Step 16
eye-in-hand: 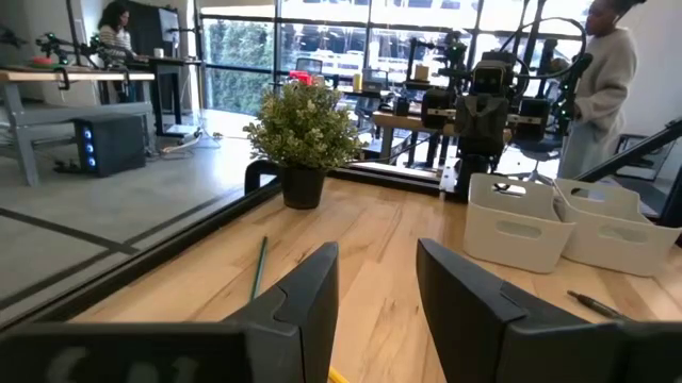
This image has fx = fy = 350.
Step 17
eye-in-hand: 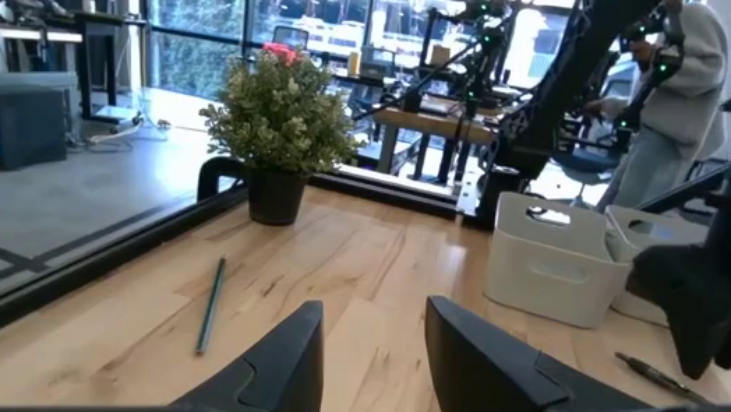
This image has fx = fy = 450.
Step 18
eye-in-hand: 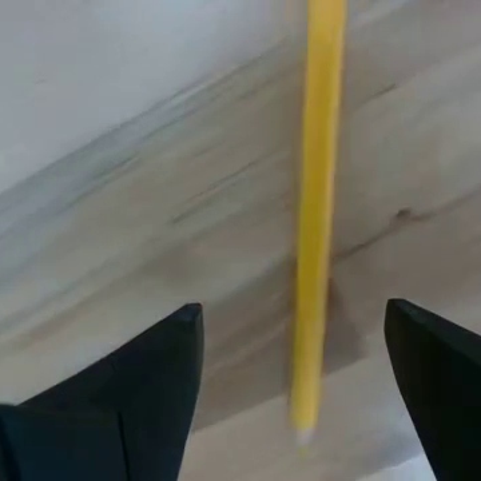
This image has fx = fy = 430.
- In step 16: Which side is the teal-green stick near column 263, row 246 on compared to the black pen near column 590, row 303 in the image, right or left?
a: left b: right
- a
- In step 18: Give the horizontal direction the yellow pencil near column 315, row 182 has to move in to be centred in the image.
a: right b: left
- b
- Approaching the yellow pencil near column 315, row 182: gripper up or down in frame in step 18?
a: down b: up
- b
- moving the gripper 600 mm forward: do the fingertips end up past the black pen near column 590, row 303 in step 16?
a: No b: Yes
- b
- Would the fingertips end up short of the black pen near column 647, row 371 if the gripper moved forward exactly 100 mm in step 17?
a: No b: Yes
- b
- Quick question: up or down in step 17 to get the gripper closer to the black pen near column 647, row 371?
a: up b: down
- b
